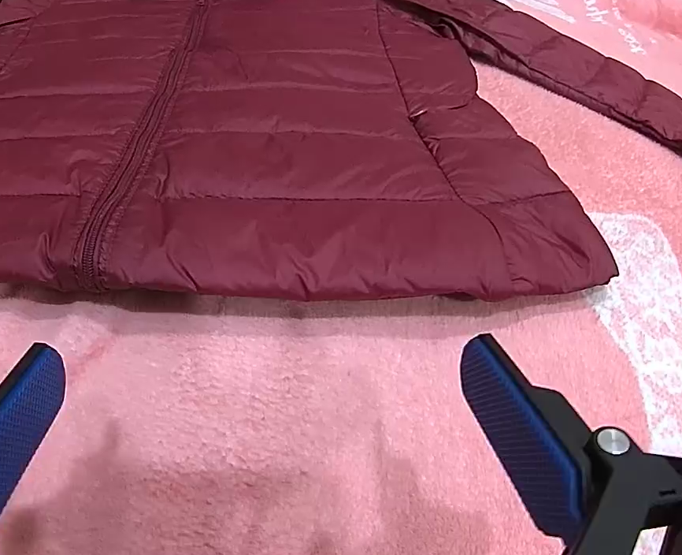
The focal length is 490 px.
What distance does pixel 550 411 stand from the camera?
0.086m

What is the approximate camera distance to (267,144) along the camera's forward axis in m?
0.274

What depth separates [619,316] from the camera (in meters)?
0.248

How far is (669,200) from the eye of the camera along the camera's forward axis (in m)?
0.318

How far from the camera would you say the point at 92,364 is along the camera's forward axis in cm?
19.8

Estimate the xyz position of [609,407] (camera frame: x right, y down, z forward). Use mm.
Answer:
(137, 69, 213)

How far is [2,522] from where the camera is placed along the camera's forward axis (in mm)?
143

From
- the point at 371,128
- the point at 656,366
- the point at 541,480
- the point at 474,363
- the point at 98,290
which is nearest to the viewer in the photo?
the point at 541,480

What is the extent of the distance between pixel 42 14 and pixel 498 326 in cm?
55.6

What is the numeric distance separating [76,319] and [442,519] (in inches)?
7.36

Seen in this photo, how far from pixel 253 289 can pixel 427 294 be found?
3.08 inches

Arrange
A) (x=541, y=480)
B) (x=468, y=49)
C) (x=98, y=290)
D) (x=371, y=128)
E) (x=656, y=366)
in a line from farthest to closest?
1. (x=468, y=49)
2. (x=371, y=128)
3. (x=656, y=366)
4. (x=98, y=290)
5. (x=541, y=480)

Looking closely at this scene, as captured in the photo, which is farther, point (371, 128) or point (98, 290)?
point (371, 128)

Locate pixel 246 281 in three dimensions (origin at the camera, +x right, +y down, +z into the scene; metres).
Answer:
(-0.040, 0.002, 0.207)

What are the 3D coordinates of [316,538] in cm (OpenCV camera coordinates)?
(-0.5, 10.0, 16.6)

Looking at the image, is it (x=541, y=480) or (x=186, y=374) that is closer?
(x=541, y=480)

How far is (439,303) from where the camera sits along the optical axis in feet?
0.799

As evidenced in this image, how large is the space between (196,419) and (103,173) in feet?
0.474

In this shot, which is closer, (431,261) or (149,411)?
(149,411)

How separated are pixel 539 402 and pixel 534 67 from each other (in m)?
0.418

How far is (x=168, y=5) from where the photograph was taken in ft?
1.482

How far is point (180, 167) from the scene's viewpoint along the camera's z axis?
0.248 meters

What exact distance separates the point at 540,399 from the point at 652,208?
0.990 ft
